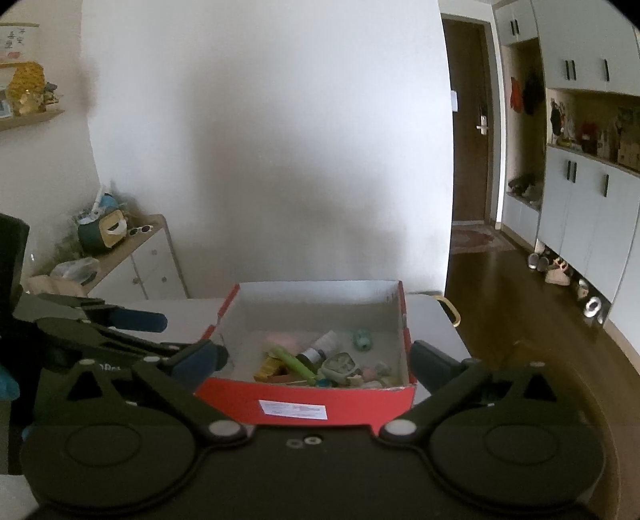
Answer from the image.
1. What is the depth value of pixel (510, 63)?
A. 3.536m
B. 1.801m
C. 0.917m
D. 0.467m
B. 1.801m
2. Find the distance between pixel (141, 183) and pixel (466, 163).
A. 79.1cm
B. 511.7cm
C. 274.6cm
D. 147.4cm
C. 274.6cm
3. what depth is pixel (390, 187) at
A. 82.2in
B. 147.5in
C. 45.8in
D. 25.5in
C. 45.8in
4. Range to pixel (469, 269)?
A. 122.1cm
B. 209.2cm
B. 209.2cm
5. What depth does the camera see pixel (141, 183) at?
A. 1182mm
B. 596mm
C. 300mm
A. 1182mm
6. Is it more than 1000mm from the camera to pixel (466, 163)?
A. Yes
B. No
A. Yes
